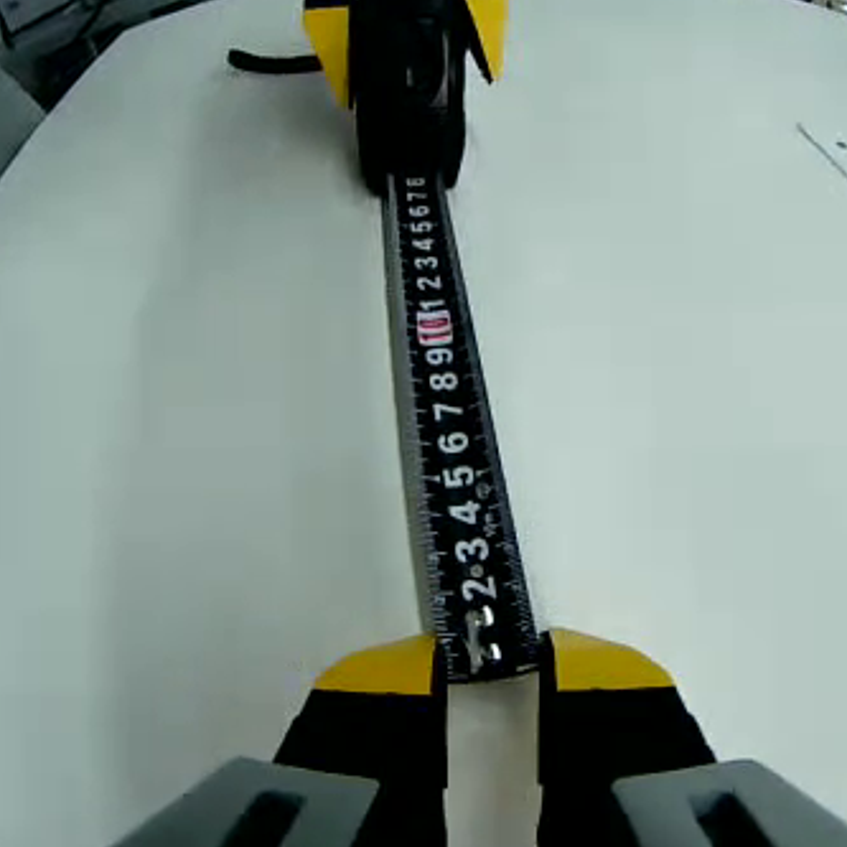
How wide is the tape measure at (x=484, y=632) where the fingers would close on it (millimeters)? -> 25 millimetres
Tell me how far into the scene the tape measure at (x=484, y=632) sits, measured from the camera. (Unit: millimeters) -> 115 millimetres
